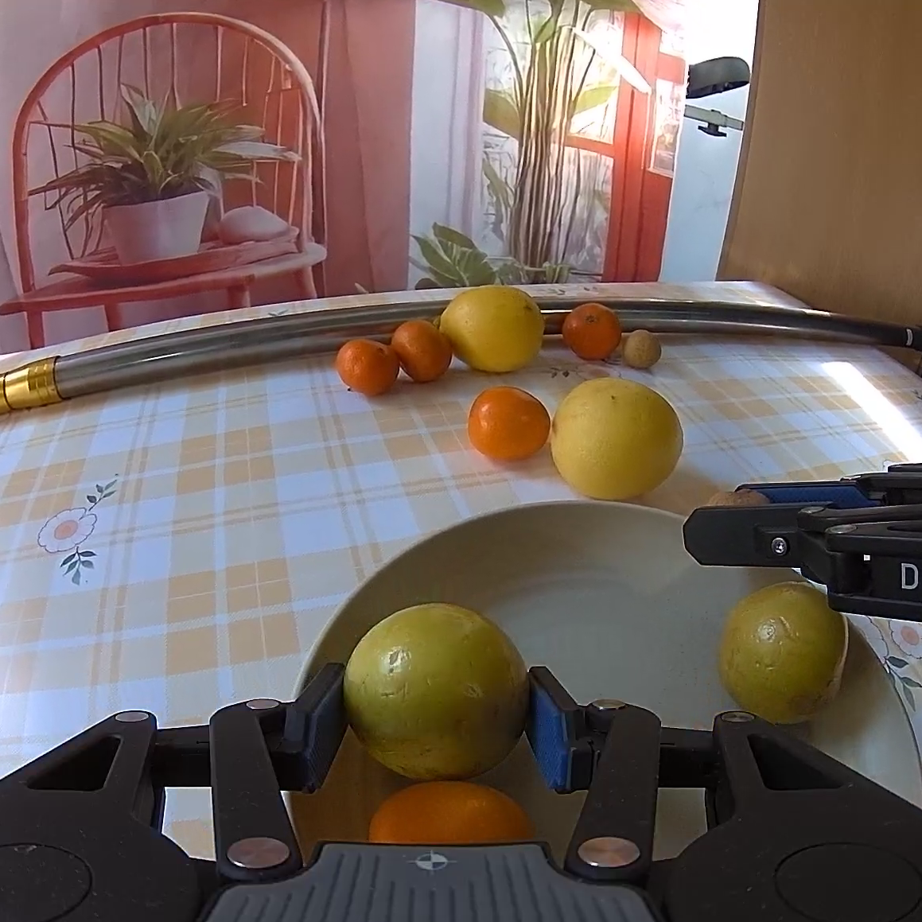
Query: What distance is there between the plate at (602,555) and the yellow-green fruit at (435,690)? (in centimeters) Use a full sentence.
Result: The direct distance between the plate and the yellow-green fruit works out to 11.8 centimetres.
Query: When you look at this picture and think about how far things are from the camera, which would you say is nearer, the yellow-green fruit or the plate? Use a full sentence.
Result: Between the yellow-green fruit and the plate, the one that comes first in depth is the yellow-green fruit.
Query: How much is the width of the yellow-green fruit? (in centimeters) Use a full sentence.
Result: Edge to edge, the yellow-green fruit spans 4.3 centimetres.
